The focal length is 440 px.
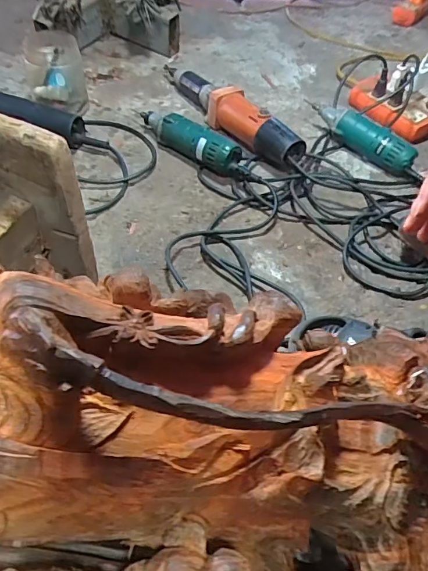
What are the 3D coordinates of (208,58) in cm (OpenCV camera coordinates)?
(-1.3, -52.8, 102.4)

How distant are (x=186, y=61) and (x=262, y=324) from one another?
91.5 centimetres

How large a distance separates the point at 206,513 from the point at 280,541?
1.72 inches

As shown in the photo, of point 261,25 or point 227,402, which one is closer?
point 227,402

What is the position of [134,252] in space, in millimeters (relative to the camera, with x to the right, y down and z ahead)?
(-110, -45, 608)

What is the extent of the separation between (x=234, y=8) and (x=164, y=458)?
4.296 ft

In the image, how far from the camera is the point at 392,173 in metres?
0.754

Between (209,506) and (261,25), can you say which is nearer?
(209,506)

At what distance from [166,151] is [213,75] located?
1.154 ft

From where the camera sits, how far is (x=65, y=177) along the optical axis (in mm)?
383

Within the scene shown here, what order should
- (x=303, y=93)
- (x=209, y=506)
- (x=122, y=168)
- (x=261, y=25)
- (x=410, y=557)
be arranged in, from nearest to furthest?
(x=209, y=506) → (x=410, y=557) → (x=122, y=168) → (x=303, y=93) → (x=261, y=25)

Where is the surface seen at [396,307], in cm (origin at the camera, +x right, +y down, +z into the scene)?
(23.9, 2.9, 57.6)

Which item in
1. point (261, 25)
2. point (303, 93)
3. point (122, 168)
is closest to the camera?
point (122, 168)

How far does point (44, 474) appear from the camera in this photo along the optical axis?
0.617ft

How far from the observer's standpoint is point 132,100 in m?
0.873

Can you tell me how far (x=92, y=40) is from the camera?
1.015 meters

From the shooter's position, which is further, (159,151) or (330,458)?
(159,151)

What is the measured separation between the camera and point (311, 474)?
237 millimetres

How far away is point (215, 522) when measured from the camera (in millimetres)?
232

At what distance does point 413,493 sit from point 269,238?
449 millimetres

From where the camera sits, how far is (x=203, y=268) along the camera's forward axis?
607 mm

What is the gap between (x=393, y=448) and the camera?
0.268m

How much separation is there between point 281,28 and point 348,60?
0.672 feet
